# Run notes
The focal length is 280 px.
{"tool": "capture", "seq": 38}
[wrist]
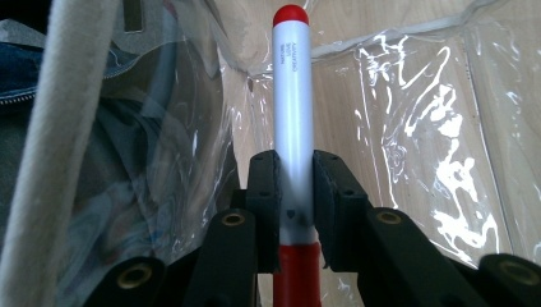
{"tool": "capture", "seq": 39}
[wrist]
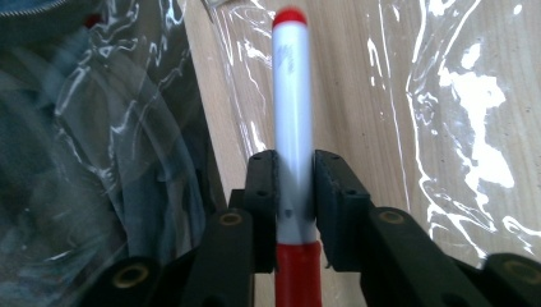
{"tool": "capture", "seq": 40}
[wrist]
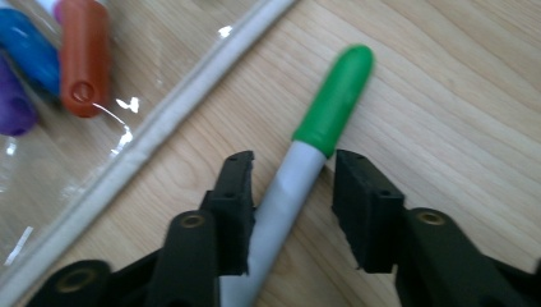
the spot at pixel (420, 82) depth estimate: 0.118 m
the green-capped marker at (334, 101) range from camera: 0.104 m
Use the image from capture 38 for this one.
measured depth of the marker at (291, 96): 0.119 m
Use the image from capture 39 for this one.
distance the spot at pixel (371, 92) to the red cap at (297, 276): 0.125 m
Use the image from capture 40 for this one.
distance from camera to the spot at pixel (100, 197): 0.111 m
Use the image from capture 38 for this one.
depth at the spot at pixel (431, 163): 0.237 m
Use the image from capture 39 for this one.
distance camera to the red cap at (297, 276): 0.096 m
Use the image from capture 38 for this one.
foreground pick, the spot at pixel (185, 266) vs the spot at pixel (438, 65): the spot at pixel (185, 266)
